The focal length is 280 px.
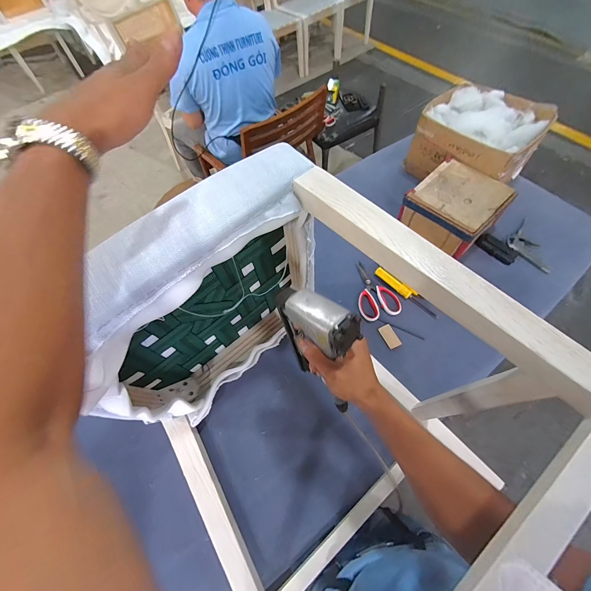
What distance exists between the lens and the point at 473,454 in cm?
58.2

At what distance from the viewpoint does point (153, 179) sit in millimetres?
2280

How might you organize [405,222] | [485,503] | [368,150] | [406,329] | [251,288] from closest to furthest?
[485,503]
[251,288]
[406,329]
[405,222]
[368,150]

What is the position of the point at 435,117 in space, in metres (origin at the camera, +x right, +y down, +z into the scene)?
(0.424, -0.541, 0.863)

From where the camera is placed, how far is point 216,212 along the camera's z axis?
34.4 centimetres

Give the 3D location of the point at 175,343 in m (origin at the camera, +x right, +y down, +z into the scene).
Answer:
(-0.230, 0.091, 0.544)

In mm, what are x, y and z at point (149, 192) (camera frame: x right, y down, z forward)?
(-1185, -833, 2301)

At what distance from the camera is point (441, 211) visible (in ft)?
2.515

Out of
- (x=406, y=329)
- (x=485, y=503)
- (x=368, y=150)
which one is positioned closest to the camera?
(x=485, y=503)

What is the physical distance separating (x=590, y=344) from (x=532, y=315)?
246.7 centimetres

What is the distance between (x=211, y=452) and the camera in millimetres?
629

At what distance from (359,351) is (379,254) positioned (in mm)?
125

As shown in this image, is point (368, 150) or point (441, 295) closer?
point (441, 295)

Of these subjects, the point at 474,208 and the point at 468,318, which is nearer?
the point at 468,318

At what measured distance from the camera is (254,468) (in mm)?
624

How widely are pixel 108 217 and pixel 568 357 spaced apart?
2.625m

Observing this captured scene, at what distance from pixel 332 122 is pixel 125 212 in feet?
5.614

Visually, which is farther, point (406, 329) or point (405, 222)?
point (405, 222)

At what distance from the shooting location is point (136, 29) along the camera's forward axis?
1582 millimetres

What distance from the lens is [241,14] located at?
43.17 inches

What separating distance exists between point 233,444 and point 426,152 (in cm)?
100.1

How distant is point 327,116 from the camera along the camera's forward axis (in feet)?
5.382

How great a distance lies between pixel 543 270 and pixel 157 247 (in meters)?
0.981
